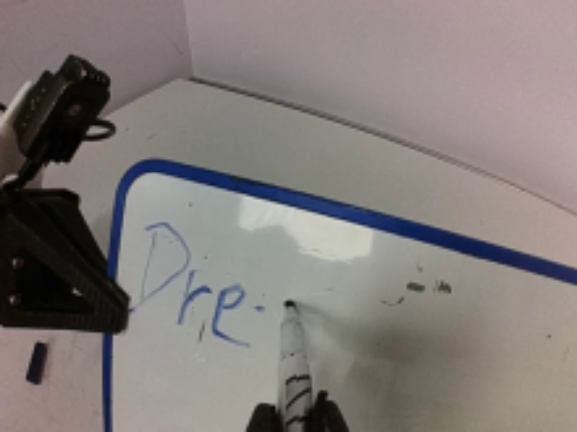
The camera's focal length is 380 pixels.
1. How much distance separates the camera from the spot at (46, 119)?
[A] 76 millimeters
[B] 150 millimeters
[B]
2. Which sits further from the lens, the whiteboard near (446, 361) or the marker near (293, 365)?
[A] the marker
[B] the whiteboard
[B]
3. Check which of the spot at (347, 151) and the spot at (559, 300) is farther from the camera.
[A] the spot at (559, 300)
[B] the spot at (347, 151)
[B]
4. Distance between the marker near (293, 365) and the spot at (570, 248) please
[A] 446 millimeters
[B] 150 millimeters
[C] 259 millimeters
[A]
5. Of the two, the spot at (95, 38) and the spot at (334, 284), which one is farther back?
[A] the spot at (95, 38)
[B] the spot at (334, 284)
[A]
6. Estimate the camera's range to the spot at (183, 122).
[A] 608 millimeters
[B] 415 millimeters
[A]
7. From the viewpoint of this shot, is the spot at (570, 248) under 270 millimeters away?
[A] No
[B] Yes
[A]
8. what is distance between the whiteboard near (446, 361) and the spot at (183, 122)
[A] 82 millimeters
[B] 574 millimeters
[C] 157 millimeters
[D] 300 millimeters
[B]
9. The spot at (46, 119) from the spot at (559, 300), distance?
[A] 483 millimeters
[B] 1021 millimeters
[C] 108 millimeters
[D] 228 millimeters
[D]
